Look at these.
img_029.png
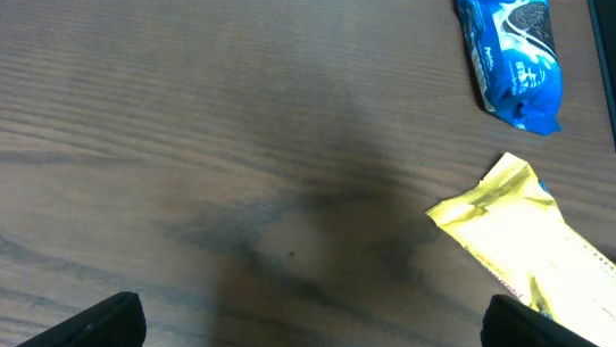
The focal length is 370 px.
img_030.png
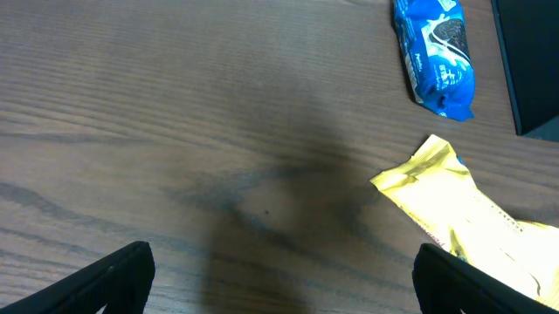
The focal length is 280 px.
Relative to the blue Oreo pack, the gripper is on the left.
